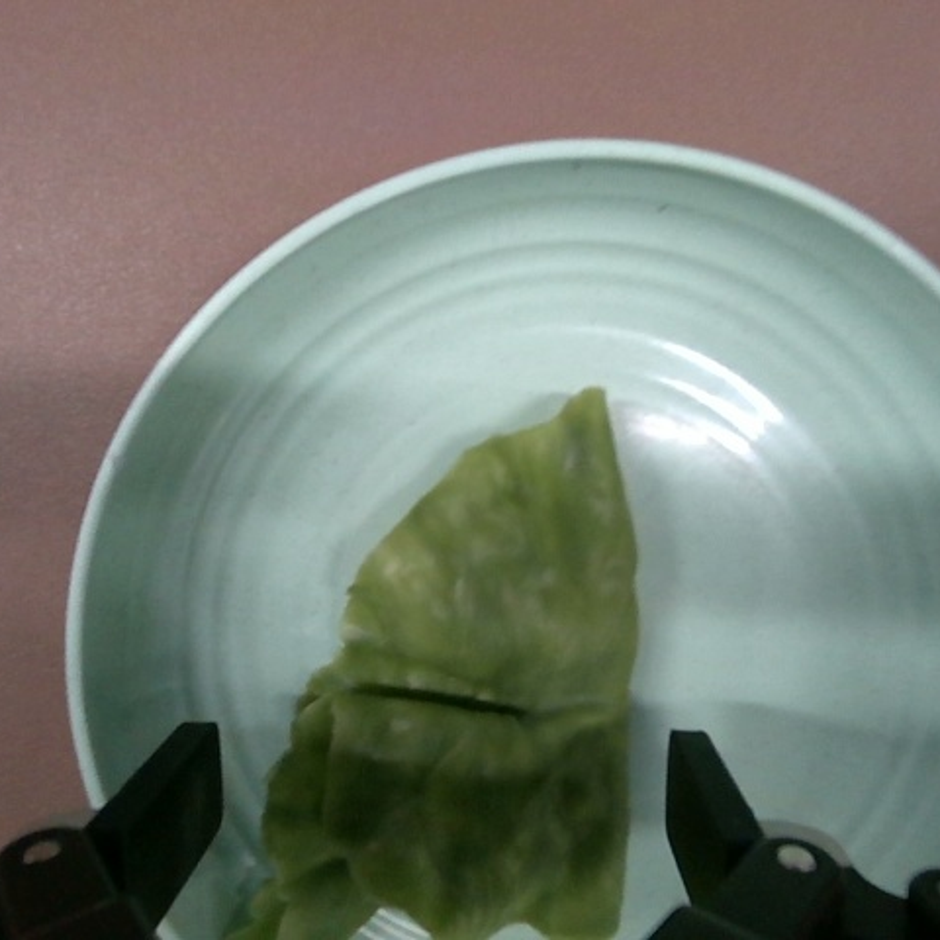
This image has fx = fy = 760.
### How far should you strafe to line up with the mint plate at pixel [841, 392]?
right: 3.2 in

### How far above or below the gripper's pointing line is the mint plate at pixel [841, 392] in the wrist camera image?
up: 3.2 in

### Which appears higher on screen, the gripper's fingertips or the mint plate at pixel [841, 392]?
the mint plate at pixel [841, 392]

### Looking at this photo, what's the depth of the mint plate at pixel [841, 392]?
6.0 in

